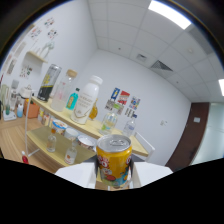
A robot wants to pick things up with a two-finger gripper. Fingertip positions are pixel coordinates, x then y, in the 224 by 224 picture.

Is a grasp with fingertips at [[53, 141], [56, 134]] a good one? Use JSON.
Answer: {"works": true}

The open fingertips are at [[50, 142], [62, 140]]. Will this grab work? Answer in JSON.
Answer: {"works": false, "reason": "misses"}

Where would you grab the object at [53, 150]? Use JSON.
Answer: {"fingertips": [[46, 134], [58, 139]]}

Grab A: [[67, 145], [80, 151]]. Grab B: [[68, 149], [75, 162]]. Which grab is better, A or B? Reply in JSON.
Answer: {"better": "A", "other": "finger_hits_object"}

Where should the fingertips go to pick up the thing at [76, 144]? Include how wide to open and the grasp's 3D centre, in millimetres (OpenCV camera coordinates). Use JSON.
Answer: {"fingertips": [[67, 144], [80, 152]], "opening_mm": 57, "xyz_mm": [-134, 126, 268]}

